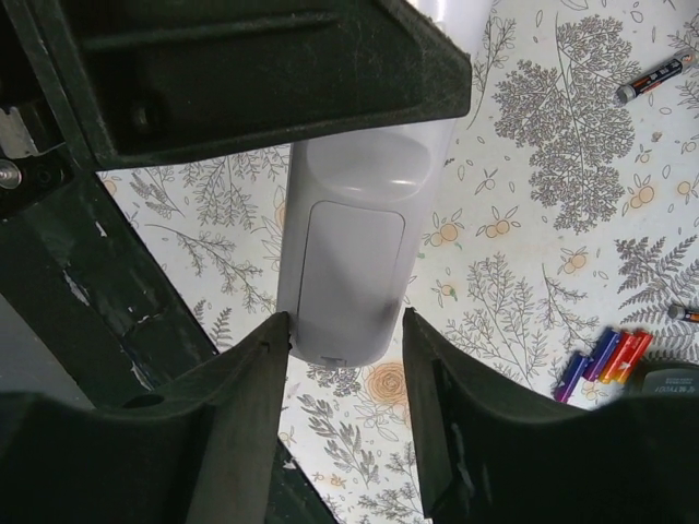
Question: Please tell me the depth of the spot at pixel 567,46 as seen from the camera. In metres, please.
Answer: It's 0.256m away.

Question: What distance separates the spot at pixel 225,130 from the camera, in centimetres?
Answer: It's about 9.5cm away.

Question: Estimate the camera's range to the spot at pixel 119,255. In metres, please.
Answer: 0.313m from the camera.

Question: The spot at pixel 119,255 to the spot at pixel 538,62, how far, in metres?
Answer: That's roughly 0.312m.

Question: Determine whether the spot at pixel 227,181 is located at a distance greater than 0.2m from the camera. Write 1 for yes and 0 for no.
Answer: 1

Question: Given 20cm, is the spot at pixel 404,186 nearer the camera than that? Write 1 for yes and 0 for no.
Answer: 1

